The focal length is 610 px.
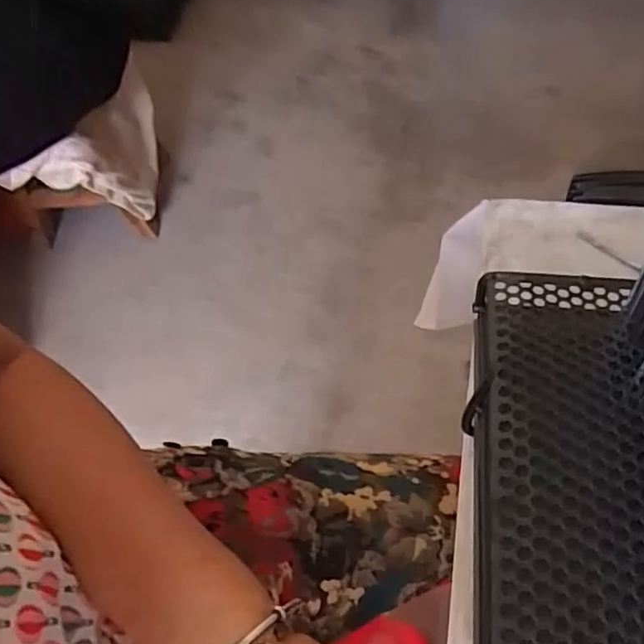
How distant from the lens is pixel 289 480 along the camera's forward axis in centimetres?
48.1

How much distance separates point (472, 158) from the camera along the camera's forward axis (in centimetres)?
147.2

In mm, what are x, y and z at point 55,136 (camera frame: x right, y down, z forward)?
(-406, -283, 1139)

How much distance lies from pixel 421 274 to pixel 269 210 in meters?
0.379

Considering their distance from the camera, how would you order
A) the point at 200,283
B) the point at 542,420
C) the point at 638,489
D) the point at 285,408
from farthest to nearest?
the point at 200,283, the point at 285,408, the point at 542,420, the point at 638,489

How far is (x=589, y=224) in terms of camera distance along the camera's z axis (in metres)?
0.534

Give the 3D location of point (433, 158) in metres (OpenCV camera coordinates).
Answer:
(0.284, -0.376, 1.503)

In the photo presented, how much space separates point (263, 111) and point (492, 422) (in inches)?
56.41

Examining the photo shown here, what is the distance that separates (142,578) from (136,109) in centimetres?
128.4

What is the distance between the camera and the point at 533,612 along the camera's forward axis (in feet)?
0.899

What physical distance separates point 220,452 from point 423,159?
1156mm

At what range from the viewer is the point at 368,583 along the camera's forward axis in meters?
0.462

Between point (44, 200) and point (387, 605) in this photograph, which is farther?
point (44, 200)

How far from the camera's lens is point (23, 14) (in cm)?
104.2

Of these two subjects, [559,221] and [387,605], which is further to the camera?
[559,221]

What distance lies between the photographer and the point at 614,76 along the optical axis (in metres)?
1.412

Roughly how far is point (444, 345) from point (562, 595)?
0.918 metres

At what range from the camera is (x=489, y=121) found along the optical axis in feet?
4.817

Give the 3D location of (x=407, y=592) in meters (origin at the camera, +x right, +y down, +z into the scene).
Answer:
(0.072, 0.222, 0.471)

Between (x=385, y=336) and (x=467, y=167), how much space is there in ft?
1.692

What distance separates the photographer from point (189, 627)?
263mm

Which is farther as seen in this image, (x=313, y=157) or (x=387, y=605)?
(x=313, y=157)

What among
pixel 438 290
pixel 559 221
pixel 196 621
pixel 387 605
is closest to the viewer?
pixel 196 621
